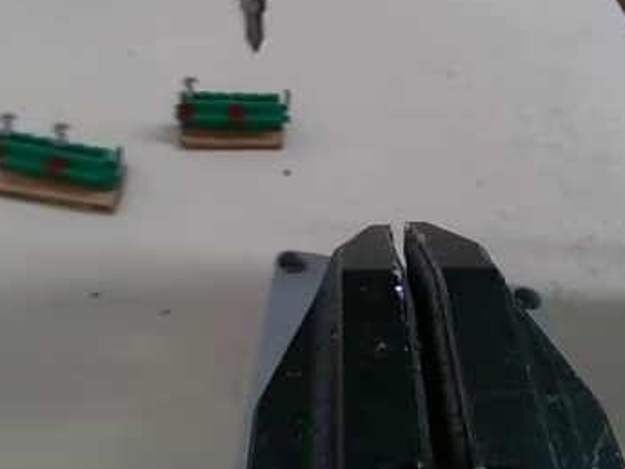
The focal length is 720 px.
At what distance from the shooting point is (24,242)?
0.810 ft

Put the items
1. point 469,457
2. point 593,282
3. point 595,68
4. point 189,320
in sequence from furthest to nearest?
1. point 595,68
2. point 593,282
3. point 189,320
4. point 469,457

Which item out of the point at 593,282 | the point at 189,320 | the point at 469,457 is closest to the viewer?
the point at 469,457

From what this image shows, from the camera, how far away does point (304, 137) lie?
310mm

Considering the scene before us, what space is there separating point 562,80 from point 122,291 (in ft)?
0.87

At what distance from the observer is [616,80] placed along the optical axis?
0.39 meters

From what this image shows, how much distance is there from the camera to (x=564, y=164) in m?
0.33

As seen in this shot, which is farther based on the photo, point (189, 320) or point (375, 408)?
point (189, 320)

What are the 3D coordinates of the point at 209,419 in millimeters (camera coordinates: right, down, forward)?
(-29, 52, 209)

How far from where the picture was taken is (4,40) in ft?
1.09

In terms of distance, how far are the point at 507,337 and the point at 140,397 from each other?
0.16m

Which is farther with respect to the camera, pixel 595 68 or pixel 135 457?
pixel 595 68

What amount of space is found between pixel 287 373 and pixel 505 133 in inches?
11.36

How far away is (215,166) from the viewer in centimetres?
28.8

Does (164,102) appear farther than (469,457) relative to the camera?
Yes

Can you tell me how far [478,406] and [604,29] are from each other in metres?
0.43

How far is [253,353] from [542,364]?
16.4cm

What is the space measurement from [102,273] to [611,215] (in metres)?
0.21

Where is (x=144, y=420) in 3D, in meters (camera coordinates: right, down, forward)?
(-0.047, 0.052, 0.206)

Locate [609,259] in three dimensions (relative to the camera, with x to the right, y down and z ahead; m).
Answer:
(0.118, 0.010, 0.282)

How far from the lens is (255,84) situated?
1.095ft

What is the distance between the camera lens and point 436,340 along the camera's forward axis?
7.0 cm

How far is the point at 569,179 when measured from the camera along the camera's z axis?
0.32 meters
